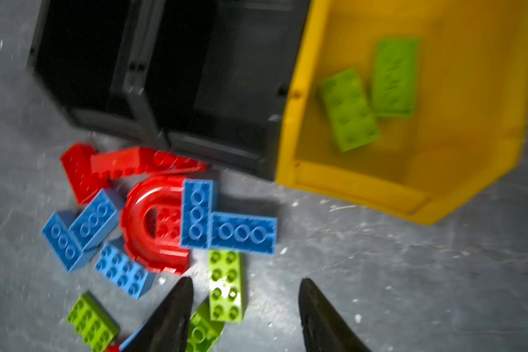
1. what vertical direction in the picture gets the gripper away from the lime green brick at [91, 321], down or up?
up
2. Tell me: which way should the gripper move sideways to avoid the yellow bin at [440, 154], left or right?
left
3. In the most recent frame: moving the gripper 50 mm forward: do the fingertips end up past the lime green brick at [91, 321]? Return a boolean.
false
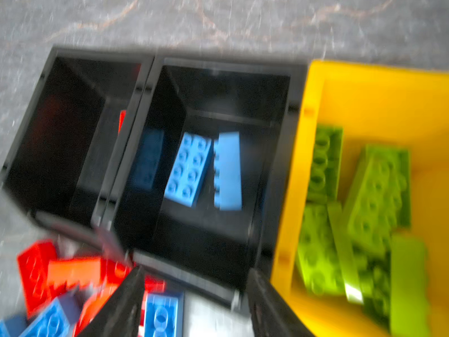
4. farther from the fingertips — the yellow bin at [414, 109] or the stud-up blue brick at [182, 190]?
the yellow bin
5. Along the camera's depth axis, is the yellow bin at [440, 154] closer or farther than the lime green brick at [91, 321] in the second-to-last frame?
closer
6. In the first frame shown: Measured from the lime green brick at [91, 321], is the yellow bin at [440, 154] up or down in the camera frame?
up
